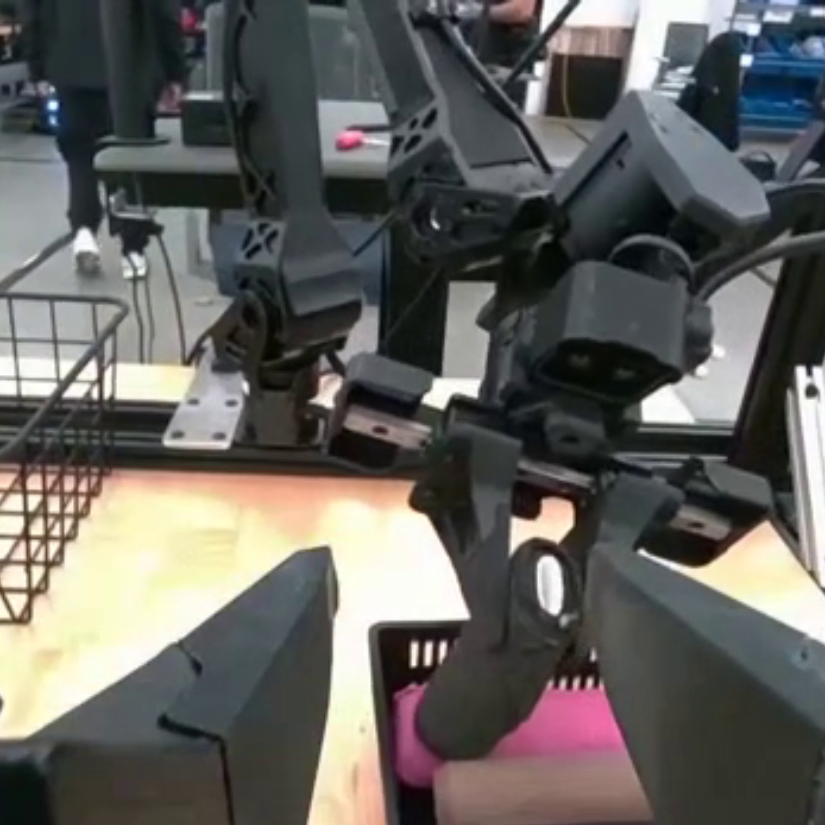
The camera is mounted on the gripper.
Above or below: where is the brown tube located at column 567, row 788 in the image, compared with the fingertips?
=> The brown tube located at column 567, row 788 appears below the fingertips in the image.
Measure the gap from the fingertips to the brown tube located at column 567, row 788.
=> The fingertips are 23.3 cm from the brown tube located at column 567, row 788.
